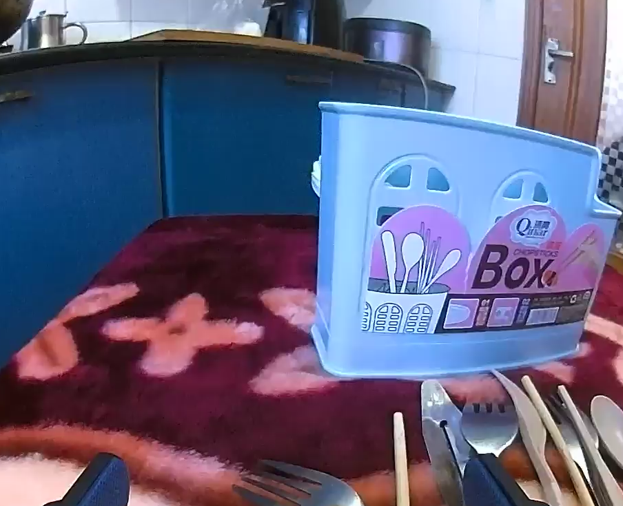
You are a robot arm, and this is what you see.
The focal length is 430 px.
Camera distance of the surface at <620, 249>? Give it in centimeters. 129.1 centimeters or so.
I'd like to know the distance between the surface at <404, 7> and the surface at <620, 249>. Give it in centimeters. Close to 124.1 centimeters.
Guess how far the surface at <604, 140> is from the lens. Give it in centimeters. It's roughly 122.4 centimeters from the lens.
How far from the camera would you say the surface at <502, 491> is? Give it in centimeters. Somewhere near 8.1 centimeters.
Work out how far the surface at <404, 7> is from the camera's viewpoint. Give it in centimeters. Somewhere near 150.8 centimeters.
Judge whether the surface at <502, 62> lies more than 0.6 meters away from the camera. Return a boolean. True
